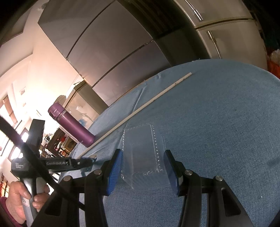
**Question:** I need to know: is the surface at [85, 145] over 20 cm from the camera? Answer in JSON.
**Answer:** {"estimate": true}

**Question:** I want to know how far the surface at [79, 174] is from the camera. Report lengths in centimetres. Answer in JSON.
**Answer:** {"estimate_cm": 27.6}

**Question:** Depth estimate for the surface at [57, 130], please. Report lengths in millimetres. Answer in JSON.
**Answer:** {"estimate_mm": 1872}

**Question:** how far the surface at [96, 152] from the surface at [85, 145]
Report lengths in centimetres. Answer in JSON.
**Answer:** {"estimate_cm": 10.2}

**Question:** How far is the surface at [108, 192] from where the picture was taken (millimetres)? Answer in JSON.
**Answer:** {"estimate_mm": 65}

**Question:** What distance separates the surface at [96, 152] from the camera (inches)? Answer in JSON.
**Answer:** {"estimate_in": 11.8}

